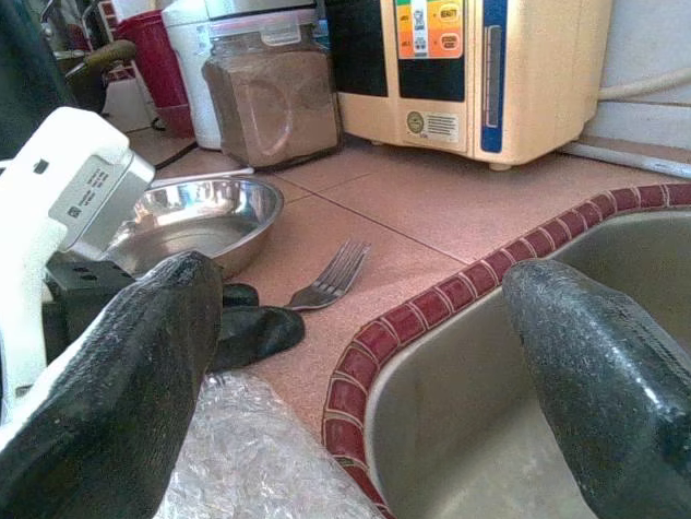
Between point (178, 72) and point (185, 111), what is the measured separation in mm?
53

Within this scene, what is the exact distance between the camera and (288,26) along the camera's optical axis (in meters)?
0.403

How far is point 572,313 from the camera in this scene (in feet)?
0.242

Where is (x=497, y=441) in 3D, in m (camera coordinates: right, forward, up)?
(0.104, 0.296, -0.125)

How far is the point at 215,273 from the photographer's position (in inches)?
3.80

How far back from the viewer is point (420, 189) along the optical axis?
0.370 m

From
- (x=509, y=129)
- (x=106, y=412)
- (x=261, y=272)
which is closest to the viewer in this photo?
(x=106, y=412)

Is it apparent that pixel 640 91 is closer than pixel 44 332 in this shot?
No

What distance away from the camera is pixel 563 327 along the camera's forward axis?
75mm

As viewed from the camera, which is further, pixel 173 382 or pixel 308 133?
pixel 308 133

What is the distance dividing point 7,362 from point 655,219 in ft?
1.225

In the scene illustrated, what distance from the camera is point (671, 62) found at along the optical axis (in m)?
0.356

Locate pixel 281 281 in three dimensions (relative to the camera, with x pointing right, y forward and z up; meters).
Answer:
(-0.041, 0.274, -0.014)

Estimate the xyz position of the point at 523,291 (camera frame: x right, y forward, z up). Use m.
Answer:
(0.037, 0.091, -0.007)

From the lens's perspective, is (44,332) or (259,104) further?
(259,104)

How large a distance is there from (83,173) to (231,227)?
0.644 feet

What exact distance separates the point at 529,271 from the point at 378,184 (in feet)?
1.030

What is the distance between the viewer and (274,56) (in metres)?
0.405

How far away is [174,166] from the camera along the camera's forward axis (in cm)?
52.8

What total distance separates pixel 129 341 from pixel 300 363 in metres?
0.150

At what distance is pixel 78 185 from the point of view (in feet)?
0.442

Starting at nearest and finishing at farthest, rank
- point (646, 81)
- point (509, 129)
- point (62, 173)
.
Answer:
point (62, 173), point (509, 129), point (646, 81)

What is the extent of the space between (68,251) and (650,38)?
0.452 m
